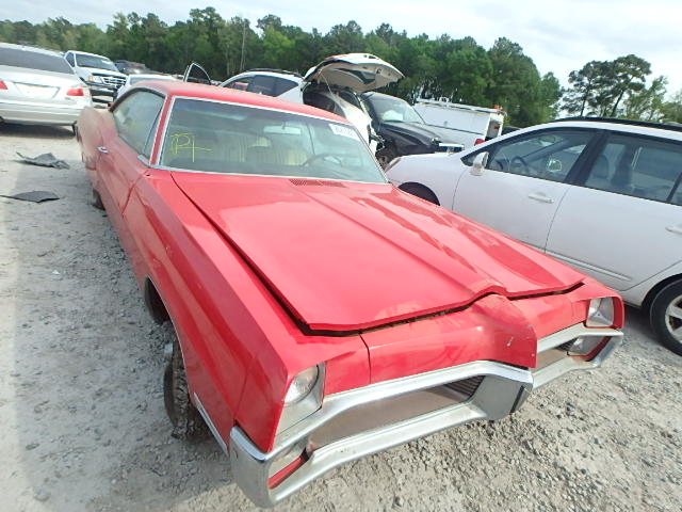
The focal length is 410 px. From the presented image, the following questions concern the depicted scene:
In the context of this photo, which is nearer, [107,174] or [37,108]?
[107,174]

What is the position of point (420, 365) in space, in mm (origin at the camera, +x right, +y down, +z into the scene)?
(264, 363, 1370)

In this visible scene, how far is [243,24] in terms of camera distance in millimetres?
51875

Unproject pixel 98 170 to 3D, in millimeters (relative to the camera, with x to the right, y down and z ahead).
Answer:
(-2022, -716, 3439)

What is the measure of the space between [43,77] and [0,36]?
92.0 metres

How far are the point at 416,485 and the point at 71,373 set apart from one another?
69.2 inches

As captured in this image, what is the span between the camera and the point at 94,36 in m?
67.8

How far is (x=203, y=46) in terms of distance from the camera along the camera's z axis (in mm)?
51469

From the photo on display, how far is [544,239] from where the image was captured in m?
3.69

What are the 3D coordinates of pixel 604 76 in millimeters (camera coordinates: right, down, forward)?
(27488, -18714, 42969)

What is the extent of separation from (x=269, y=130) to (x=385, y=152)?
5.50m

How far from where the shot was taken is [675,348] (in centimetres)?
313

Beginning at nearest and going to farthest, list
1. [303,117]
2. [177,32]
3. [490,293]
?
[490,293]
[303,117]
[177,32]

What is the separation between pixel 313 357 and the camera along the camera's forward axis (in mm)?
1163

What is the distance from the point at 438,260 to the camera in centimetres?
182

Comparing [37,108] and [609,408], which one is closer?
[609,408]

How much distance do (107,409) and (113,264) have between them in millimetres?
1629

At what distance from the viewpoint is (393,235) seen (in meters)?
2.03

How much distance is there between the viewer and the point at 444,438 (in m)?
2.05

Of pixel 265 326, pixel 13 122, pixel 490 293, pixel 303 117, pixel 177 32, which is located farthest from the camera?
pixel 177 32

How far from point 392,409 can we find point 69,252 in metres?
3.04

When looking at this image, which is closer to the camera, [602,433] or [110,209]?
[602,433]

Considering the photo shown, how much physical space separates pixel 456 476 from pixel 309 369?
1.10 metres
